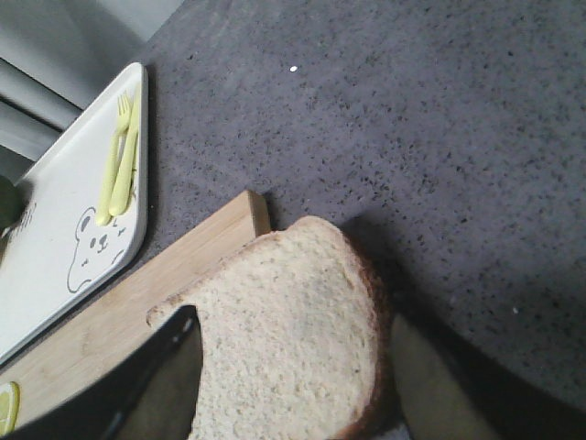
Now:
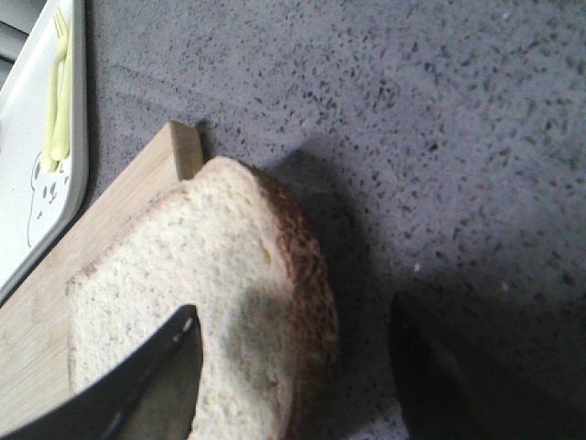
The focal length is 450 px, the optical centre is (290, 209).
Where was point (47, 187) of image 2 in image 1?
[95, 238]
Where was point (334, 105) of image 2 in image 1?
[386, 188]
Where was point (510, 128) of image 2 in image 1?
[516, 211]
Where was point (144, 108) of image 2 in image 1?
[209, 179]
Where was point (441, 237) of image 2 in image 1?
[470, 279]
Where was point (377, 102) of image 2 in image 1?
[421, 188]
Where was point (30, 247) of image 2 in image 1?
[73, 292]
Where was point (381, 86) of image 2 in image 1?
[424, 178]
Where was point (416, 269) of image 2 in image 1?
[451, 301]
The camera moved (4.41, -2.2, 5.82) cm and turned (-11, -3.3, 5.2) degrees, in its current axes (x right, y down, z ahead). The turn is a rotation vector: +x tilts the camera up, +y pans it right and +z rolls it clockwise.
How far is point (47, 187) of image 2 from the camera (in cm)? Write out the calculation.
In image 1: (95, 238)
Lens distortion: small
With the camera's turn undone = (95, 238) rotated by (11, 3.3, -5.2) degrees = (124, 168)
Disparity in x = 124 - 47 = 77 px
Pixels from centre = 124 - 290 = -166 px
Depth = (focal length * move right - pixels from centre * move ahead) / disparity = (450 * 4.41 - (-166) * 5.82) / 77 = (1984.5 - (-966.12)) / 77 = 2950.62 / 77 = 38.3 cm
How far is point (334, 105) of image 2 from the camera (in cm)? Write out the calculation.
In image 1: (386, 188)
Lens distortion: small
With the camera's turn undone = (386, 188) rotated by (11, 3.3, -5.2) degrees = (410, 88)
Disparity in x = 410 - 334 = 76 px
Pixels from centre = 410 - 290 = 120 px
Depth = (focal length * move right - pixels from centre * move ahead) / disparity = (450 * 4.41 - 120 * 5.82) / 76 = (1984.5 - 698.4) / 76 = 1286.1 / 76 = 16.9 cm
